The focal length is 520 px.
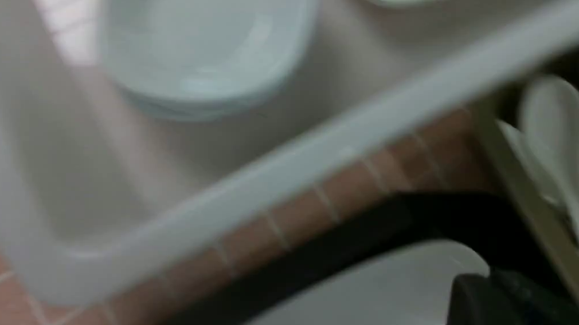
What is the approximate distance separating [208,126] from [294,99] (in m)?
0.060

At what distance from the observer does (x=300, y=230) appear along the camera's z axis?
0.342 m

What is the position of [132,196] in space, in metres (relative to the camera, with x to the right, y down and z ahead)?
(-0.102, 0.022, 0.340)

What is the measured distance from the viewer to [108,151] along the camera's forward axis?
13.50 inches

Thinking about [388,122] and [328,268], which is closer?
[388,122]

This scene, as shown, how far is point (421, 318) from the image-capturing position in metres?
0.336

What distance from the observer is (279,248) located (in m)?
0.339

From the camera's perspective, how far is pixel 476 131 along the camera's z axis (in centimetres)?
26.5

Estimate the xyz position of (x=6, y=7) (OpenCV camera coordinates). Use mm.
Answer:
(-183, -100, 342)

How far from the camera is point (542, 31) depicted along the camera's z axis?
0.229m

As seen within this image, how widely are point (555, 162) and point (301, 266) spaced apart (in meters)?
0.171

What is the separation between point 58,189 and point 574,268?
26.4 centimetres

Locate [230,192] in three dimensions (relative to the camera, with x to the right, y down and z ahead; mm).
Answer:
(-24, 12, 207)

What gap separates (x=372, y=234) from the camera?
0.337 m

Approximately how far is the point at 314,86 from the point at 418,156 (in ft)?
0.279

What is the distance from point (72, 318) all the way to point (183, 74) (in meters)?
0.170

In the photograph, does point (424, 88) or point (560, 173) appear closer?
point (424, 88)

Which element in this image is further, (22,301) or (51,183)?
(22,301)

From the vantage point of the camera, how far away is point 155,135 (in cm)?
34.5

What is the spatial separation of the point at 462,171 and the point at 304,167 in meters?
0.176

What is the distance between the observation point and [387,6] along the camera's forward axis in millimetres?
363
